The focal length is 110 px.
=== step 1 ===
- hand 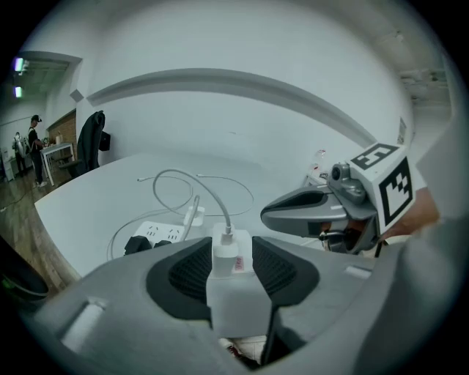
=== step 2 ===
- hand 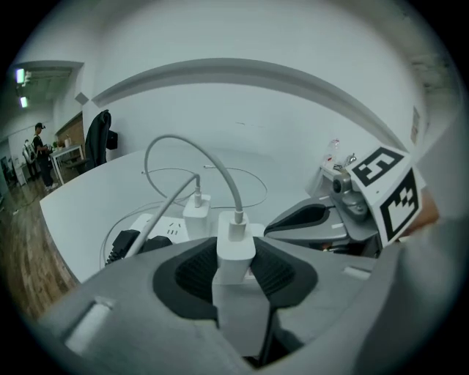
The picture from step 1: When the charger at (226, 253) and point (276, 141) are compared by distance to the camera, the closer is the charger at (226, 253).
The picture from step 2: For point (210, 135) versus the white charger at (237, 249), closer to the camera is the white charger at (237, 249).
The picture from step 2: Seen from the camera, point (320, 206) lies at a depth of 0.132 m.
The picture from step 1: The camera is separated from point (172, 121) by 0.969 m.
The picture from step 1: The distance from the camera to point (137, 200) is 0.278 m.
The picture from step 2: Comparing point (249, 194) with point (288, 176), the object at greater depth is point (288, 176).
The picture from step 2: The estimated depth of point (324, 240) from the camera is 0.089 m.
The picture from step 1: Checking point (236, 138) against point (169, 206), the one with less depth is point (169, 206).
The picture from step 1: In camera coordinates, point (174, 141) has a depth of 1.054 m.
